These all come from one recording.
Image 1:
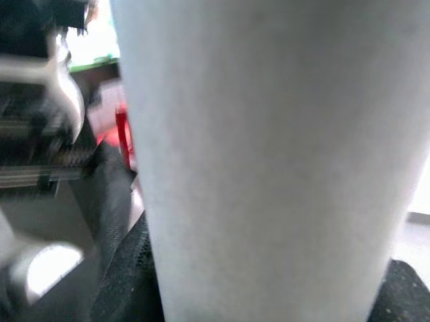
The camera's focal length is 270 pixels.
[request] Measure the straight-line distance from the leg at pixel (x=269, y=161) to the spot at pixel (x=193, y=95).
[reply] approximately 0.016 metres
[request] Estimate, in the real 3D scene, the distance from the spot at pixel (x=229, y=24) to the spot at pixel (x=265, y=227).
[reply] approximately 0.035 metres
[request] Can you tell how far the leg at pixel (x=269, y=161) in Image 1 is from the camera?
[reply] approximately 0.045 metres
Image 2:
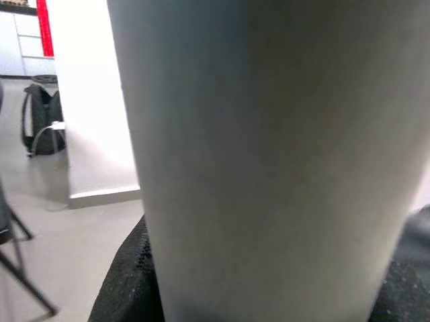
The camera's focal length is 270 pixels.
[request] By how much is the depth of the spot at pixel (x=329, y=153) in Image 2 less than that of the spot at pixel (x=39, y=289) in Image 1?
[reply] 0.225 metres
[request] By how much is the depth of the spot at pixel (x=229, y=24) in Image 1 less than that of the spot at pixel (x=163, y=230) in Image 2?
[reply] 0.022 metres
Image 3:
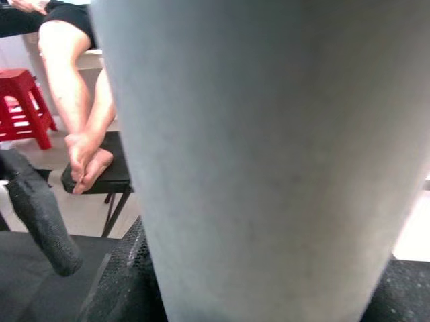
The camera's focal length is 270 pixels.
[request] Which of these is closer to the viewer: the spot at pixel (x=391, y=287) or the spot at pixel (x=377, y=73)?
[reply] the spot at pixel (x=377, y=73)
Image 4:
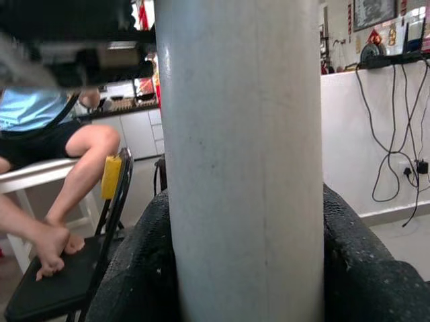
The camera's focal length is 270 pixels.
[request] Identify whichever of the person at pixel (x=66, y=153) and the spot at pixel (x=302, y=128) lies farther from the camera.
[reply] the person at pixel (x=66, y=153)
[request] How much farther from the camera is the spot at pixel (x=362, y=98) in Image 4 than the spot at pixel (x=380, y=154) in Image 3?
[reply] 1.106 metres
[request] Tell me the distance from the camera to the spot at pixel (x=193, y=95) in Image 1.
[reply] approximately 0.043 metres
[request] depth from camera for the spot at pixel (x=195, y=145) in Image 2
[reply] approximately 0.048 metres
